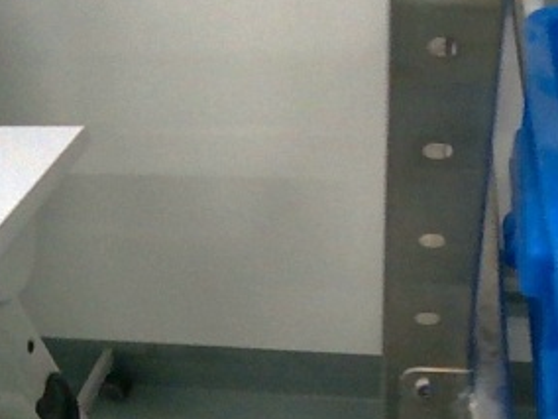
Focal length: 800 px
Give me the range from the camera to the spot at pixel (470, 203). Answer in inches. Just the number.
=> 15.5
Guess how far the spot at pixel (474, 248) is from the lens. Answer in inches. Just the number.
=> 16.1
Which sits closer to the camera, the spot at pixel (531, 237) or the spot at pixel (472, 256), in this frame?
=> spot at pixel (531, 237)
Which is closer to the camera if you compare the spot at pixel (486, 307) and the rack post seen at (456, 91)?
=> rack post seen at (456, 91)
In terms of distance from the camera, does the spot at pixel (0, 248) exceed the spot at pixel (443, 193)? Reply YES or NO.
=> YES.
how far is the spot at pixel (486, 307) from the rack post seen at (456, 91) in real life
Answer in inches. Just the number.
=> 6.2
